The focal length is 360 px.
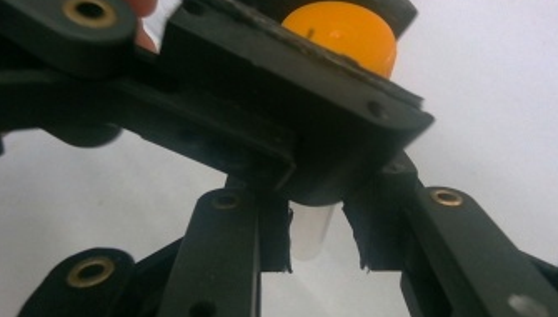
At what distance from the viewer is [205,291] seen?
0.177 ft

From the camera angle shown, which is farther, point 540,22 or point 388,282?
point 540,22

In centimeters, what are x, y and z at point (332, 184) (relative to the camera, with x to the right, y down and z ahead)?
(1.2, 0.6, 8.3)

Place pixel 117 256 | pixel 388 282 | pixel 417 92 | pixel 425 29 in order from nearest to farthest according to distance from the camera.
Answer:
1. pixel 117 256
2. pixel 388 282
3. pixel 417 92
4. pixel 425 29

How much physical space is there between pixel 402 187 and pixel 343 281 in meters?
0.119

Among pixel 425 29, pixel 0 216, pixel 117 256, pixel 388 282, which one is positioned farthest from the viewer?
pixel 425 29

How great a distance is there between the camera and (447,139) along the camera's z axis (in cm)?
22.7

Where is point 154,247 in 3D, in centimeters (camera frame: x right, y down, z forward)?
(-6.5, 4.7, 19.3)

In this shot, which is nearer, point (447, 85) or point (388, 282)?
point (388, 282)

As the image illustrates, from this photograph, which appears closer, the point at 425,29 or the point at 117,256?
the point at 117,256

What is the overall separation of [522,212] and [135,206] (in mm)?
217

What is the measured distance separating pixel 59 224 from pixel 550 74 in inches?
13.33

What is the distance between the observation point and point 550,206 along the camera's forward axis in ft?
0.656

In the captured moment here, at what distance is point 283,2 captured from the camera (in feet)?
0.295

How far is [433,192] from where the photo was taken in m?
0.073

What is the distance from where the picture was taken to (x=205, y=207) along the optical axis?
7.4cm

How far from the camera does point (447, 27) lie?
0.945 ft

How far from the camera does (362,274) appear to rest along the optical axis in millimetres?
183

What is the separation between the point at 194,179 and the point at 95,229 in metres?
0.058

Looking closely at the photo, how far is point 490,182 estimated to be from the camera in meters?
0.209

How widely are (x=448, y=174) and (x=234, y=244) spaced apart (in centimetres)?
18.5

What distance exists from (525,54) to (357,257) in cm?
21.4

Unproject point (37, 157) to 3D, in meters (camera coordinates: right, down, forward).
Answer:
(-0.149, -0.001, 0.226)
